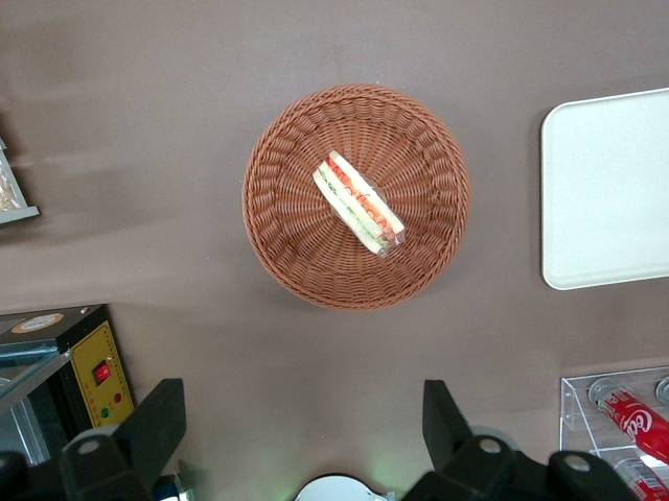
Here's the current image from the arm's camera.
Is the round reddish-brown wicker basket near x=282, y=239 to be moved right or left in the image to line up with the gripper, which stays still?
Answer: right
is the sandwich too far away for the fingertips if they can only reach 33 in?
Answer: no
